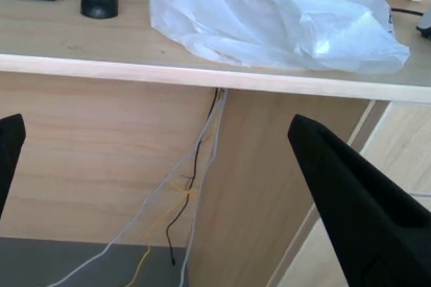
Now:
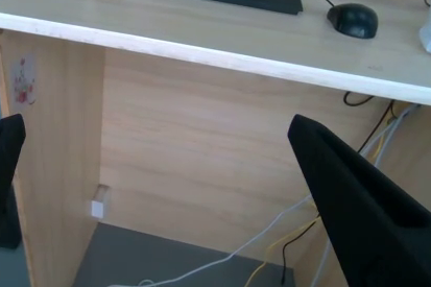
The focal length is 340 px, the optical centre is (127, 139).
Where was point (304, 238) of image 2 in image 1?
[184, 217]
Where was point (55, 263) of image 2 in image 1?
out of view
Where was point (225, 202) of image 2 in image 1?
[104, 195]
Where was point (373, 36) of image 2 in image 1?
[114, 15]
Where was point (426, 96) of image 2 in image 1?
[106, 69]
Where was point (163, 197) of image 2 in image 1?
[43, 199]
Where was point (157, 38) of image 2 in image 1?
out of view
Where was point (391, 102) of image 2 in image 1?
hidden
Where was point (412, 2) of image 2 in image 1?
out of view
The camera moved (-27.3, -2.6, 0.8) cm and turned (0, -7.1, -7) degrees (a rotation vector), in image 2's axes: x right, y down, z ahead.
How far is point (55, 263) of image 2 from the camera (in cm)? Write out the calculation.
In image 1: out of view, so can't triangulate
Estimated depth ≈ 89.3 cm
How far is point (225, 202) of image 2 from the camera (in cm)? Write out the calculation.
In image 1: (104, 195)
Lens distortion: small
With the camera's turn undone = (104, 195) rotated by (0, 7.1, 7) degrees = (139, 194)
Parallax in x = 139 − 225 = -86 px
Pixels from centre = 139 − 127 = 12 px
Depth = (focal length × move right − pixels from centre × move ahead) / parallax = (340 × (-27.3) − 12 × 0.8) / (-86) = (-9282 − 9.6) / (-86) = -9291.6 / (-86) = 108.0 cm
